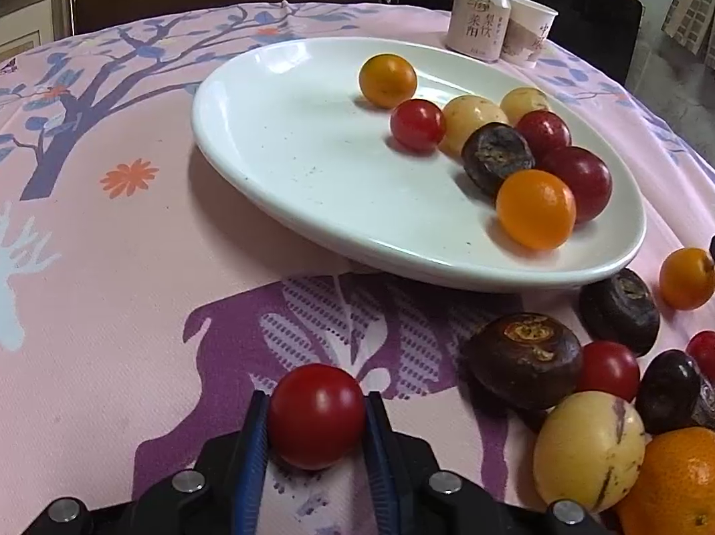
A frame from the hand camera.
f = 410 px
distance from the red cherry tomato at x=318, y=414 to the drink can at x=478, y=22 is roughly 0.45 m
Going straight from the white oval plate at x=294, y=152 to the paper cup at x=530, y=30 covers 0.38 m.
